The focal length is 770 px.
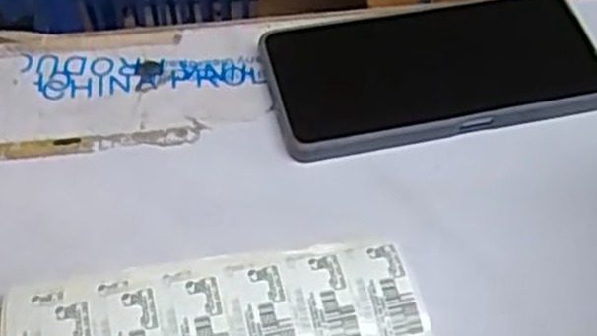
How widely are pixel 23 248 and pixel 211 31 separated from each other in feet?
0.49

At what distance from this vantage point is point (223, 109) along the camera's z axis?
38.1 cm

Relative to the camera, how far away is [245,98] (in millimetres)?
386

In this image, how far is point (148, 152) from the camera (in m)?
0.37

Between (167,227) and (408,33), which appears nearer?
(167,227)

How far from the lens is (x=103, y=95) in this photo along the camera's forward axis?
0.39m

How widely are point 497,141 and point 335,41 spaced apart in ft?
0.34

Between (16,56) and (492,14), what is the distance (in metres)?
0.24

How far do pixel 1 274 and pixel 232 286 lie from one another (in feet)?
0.34

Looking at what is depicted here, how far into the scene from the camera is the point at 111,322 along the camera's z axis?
11.73 inches

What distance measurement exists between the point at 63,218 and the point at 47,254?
0.062 feet

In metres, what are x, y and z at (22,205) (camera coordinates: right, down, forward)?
(-0.124, 0.018, 0.350)

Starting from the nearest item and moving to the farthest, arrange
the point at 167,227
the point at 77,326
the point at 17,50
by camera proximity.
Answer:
the point at 77,326 → the point at 167,227 → the point at 17,50

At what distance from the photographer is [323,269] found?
316 mm

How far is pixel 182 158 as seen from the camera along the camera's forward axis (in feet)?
1.20

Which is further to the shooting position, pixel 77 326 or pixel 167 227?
pixel 167 227

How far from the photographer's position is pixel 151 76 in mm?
388

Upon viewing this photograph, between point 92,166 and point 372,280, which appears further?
point 92,166

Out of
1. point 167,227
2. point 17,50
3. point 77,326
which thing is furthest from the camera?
point 17,50

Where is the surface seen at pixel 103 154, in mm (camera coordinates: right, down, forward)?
(-90, -5, 365)

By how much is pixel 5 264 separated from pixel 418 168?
7.43 inches

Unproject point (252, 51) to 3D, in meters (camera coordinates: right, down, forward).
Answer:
(-0.023, -0.058, 0.402)

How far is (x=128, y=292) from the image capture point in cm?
30.8
